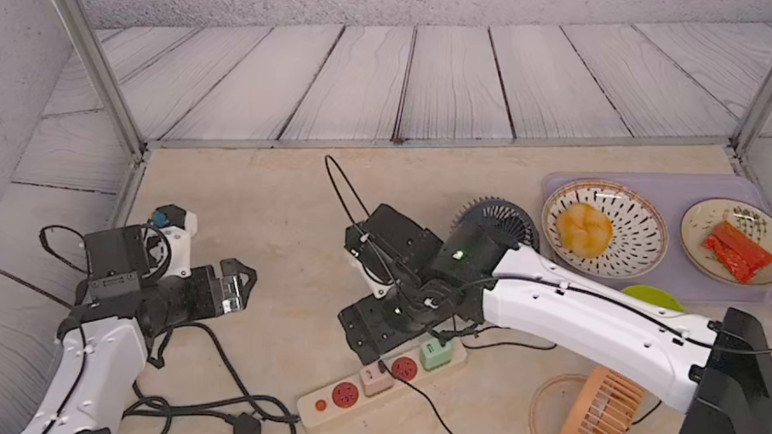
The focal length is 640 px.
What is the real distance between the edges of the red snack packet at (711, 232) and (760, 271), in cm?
9.4
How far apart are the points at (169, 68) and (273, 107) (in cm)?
19.4
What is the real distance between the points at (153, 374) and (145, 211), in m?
0.32
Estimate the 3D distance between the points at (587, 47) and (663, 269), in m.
0.40
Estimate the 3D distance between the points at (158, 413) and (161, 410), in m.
0.005
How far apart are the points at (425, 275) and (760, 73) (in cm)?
89.6
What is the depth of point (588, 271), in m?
1.02
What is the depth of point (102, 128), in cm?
117.6
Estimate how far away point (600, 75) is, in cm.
115.5
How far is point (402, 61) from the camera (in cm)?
113.2
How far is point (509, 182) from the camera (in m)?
1.18
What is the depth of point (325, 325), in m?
0.99
